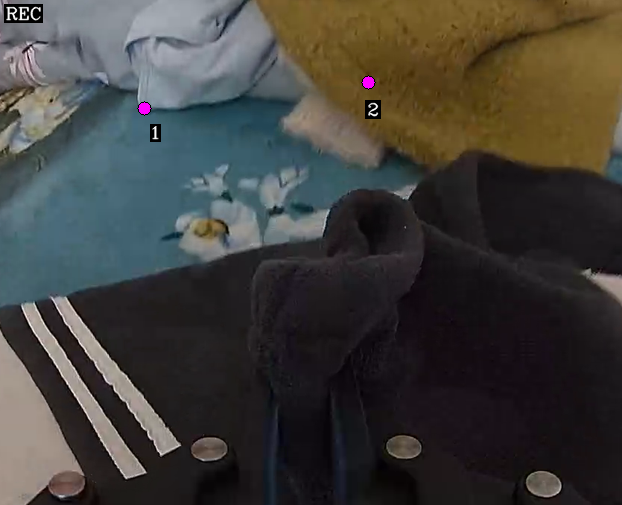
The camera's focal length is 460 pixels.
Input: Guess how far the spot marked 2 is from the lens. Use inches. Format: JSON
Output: {"value_in": 10.4}
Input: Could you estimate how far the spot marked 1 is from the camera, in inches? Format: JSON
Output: {"value_in": 16.2}
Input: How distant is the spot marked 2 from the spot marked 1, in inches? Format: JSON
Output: {"value_in": 9.8}
